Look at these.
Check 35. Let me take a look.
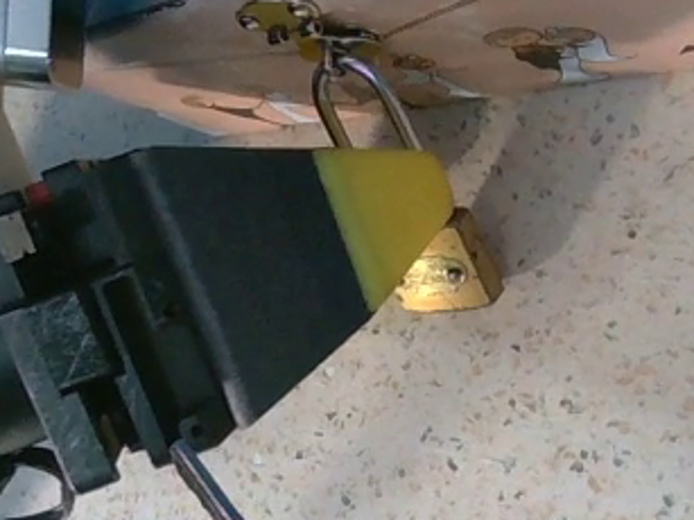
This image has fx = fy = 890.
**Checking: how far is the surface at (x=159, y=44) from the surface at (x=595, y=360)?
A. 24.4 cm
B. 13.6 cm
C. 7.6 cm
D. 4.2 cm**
B

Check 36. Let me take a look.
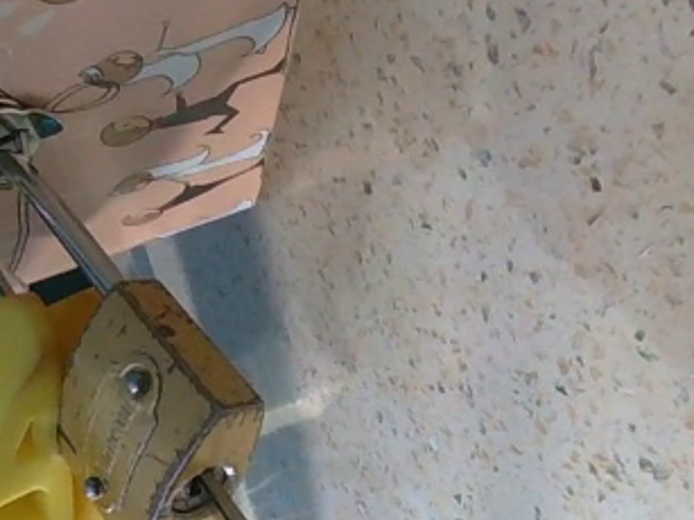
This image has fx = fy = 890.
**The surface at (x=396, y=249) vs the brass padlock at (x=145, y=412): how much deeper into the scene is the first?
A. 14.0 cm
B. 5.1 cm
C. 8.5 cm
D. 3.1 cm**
C

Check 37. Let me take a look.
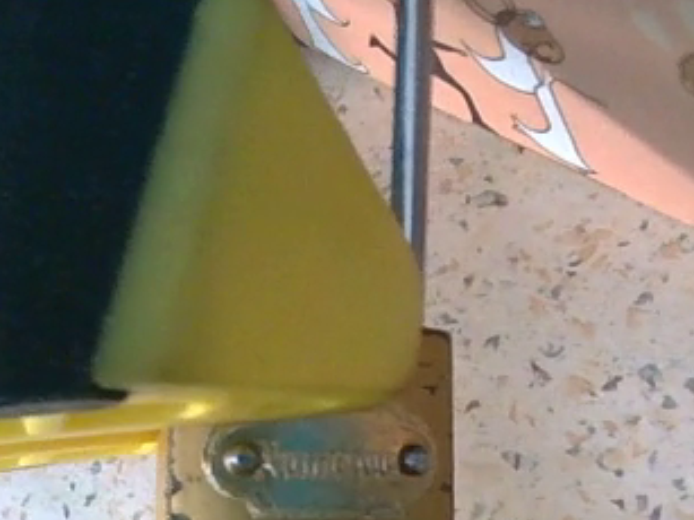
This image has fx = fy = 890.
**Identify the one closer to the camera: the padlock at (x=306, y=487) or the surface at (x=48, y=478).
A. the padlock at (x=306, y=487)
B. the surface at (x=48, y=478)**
A

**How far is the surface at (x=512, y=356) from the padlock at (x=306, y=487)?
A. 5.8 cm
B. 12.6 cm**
A

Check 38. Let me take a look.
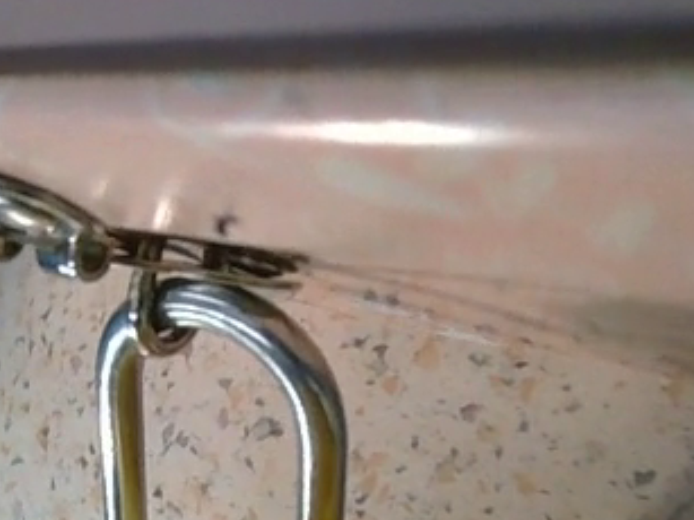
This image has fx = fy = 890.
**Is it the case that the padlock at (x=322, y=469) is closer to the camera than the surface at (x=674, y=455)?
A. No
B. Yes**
B

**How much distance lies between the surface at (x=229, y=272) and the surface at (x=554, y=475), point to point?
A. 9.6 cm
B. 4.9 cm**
B

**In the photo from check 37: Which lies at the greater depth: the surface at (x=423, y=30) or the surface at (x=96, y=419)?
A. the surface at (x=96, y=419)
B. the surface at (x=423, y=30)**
B

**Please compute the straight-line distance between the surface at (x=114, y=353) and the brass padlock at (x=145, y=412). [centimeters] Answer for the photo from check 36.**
1.0 cm

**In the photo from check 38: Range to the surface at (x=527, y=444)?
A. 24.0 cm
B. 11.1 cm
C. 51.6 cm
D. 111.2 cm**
B

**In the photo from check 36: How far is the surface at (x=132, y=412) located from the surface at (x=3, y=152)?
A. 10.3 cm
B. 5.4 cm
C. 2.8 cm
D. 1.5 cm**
B

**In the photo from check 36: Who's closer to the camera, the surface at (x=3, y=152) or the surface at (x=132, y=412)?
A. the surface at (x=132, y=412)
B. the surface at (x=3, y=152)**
A

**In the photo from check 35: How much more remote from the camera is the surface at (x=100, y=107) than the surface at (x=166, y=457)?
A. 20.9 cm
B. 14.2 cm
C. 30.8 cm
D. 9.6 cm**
A

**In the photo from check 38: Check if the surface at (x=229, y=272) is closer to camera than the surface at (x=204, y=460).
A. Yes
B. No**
A

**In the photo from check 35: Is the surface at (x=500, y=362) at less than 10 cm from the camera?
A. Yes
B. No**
B

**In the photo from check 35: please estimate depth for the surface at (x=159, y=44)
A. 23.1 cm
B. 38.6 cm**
A

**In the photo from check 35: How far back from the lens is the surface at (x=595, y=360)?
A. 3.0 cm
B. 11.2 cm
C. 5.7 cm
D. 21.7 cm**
D

